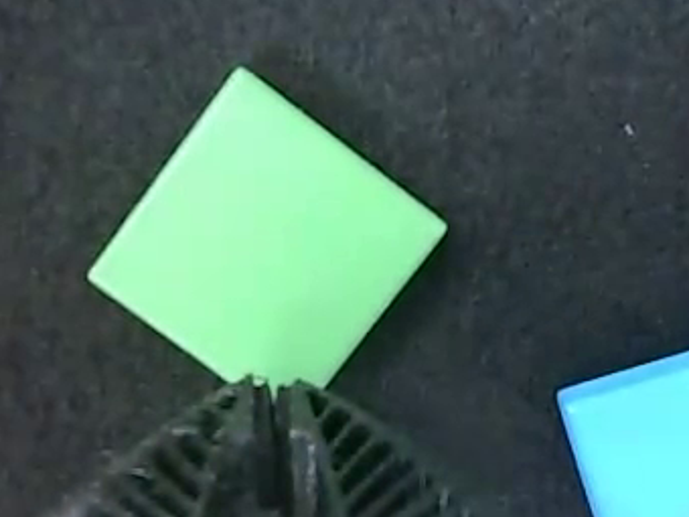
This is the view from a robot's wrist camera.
<question>What's the z-distance of the surface at x=313, y=353 from the camera?</question>
<answer>about 4.9 inches</answer>
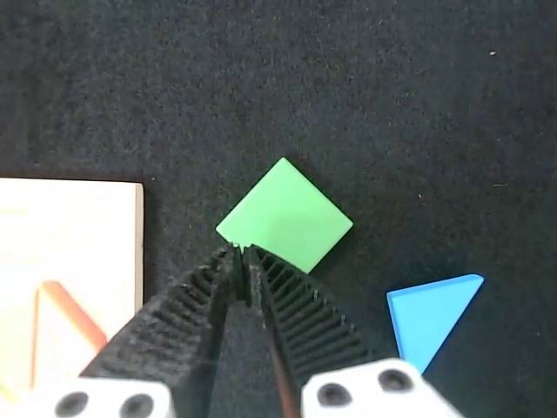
<question>What's the z-distance of the surface at x=350, y=145 from the camera?</question>
<answer>about 5.8 inches</answer>
